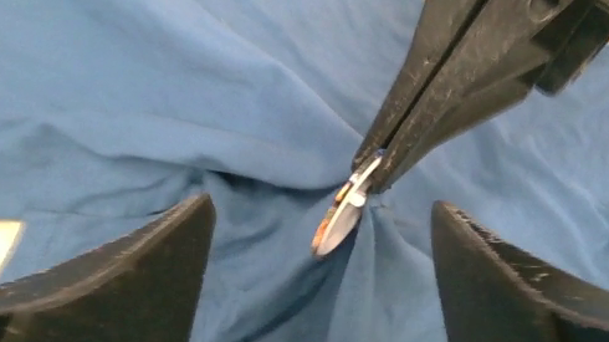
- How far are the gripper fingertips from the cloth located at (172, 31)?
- Close to 259 millimetres.
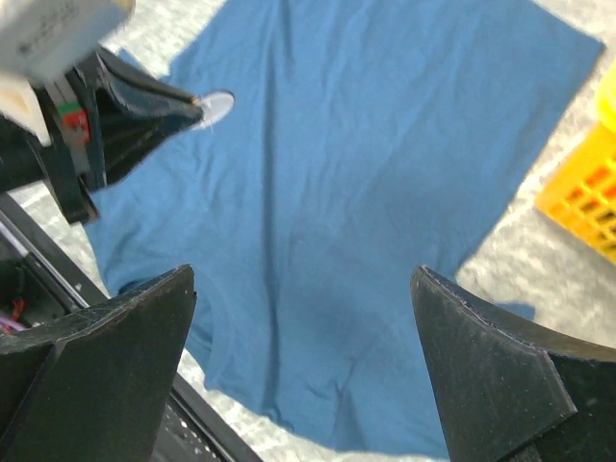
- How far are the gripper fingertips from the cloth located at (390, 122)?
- Close to 357 millimetres.
